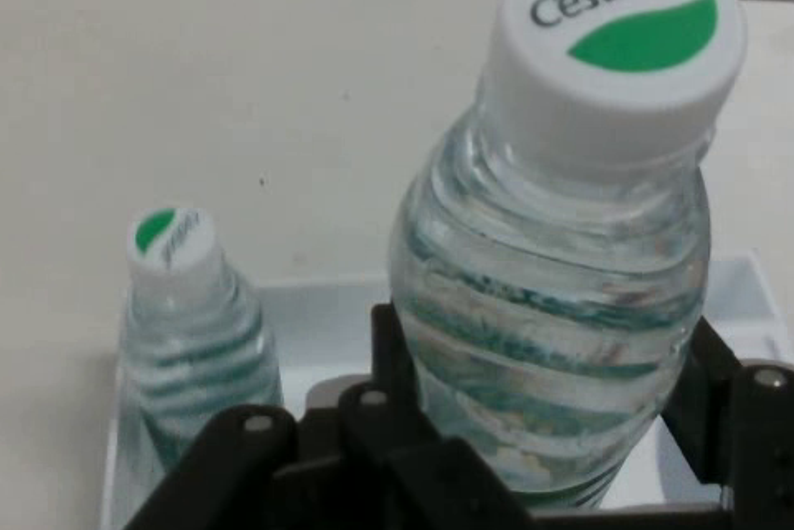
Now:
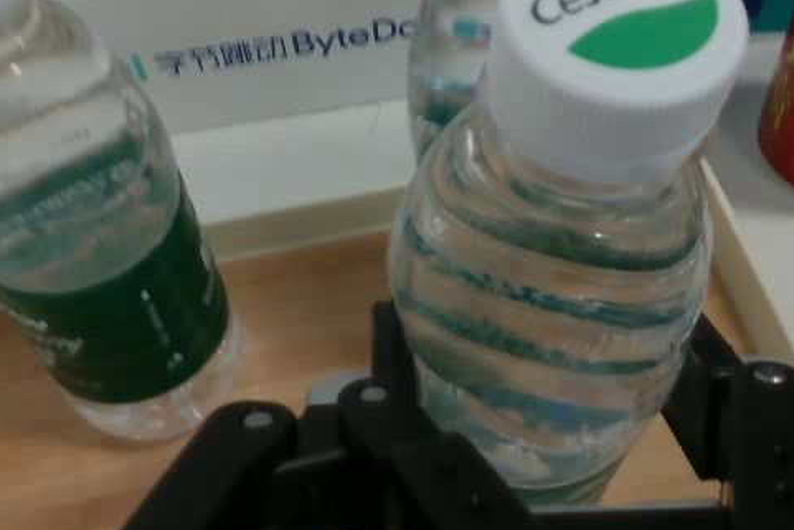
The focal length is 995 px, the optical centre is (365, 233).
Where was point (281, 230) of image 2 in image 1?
out of view
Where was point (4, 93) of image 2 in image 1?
out of view
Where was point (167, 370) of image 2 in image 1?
out of view
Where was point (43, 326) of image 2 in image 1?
out of view
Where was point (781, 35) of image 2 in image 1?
out of view
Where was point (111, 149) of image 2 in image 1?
out of view
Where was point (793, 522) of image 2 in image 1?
on the gripper
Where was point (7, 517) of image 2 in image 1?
out of view
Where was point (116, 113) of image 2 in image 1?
out of view
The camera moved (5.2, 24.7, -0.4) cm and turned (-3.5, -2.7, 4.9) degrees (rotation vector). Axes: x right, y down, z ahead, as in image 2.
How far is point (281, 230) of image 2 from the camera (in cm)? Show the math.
In image 1: out of view, so can't triangulate
Depth by eye ≈ 37.7 cm
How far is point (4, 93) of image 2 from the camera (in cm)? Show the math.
In image 1: out of view, so can't triangulate
Depth by eye ≈ 21.9 cm
